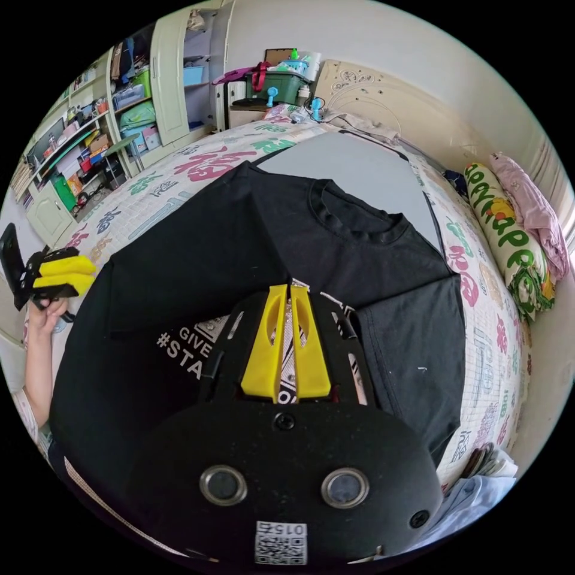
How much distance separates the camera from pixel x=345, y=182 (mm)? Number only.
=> 446
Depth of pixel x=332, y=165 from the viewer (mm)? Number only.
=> 501
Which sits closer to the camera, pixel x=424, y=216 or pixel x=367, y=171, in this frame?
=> pixel x=424, y=216
